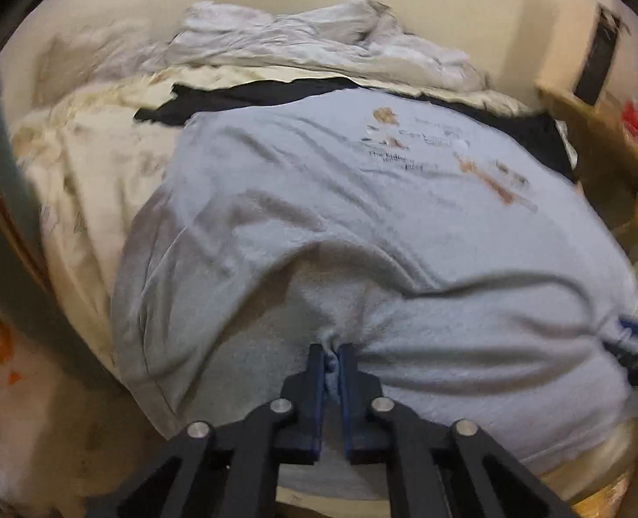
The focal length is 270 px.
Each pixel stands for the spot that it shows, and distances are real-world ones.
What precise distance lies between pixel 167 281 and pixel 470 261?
0.166 metres

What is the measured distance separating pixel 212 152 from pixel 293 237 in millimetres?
124

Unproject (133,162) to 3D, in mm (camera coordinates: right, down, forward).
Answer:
(-163, -88, 187)

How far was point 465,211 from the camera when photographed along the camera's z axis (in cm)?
17.4

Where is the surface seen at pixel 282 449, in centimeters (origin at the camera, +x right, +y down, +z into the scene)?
(-1.0, 5.1, 6.0)

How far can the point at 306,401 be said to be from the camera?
0.077 metres

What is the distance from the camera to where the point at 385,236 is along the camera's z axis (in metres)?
0.146

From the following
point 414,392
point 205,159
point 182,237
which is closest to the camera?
point 414,392

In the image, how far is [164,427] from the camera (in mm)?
101

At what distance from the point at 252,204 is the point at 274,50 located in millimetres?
808

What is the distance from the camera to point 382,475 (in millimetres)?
88

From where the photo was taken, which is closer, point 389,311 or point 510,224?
point 389,311

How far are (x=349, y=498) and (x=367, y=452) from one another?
58mm

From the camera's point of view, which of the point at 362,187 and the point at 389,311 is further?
the point at 362,187

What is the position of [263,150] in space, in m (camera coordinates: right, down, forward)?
(-0.044, -0.085, 0.197)

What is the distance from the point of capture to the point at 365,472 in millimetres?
89

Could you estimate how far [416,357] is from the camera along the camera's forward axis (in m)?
0.107

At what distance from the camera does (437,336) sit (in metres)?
0.111

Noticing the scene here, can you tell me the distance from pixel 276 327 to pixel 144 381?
7.8 cm

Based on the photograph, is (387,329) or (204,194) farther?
(204,194)

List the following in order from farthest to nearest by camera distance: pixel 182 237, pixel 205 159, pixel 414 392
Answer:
1. pixel 205 159
2. pixel 182 237
3. pixel 414 392

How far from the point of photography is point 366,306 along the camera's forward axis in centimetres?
12.2

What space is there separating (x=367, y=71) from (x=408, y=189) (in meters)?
0.640
